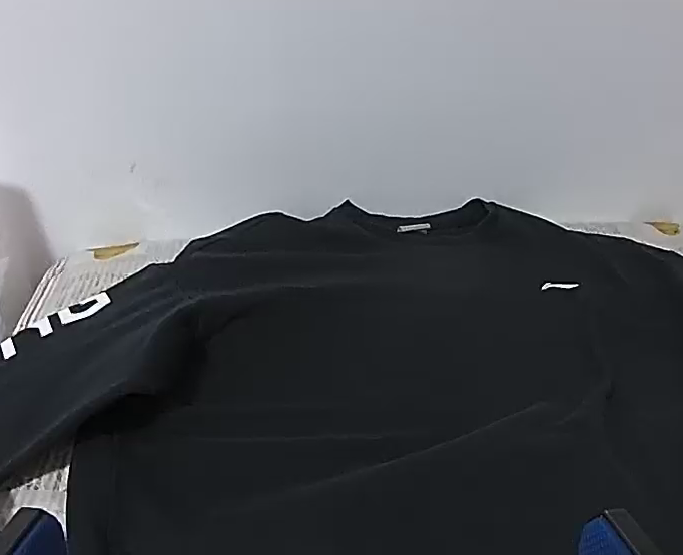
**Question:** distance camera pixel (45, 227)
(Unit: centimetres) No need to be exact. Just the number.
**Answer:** 72

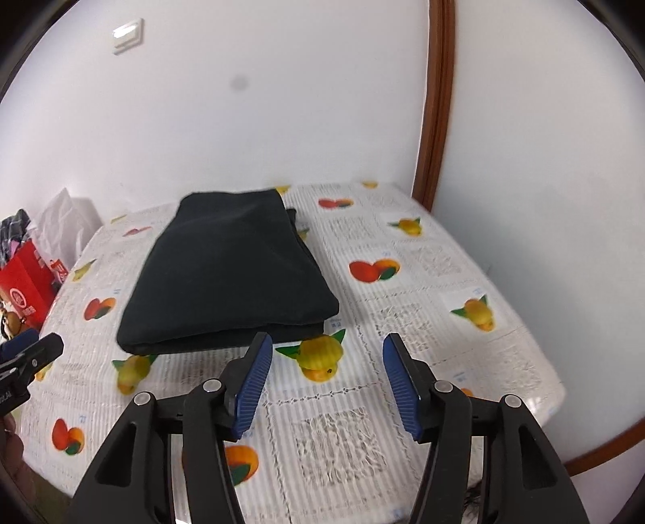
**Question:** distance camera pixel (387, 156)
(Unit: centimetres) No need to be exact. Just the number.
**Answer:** 65

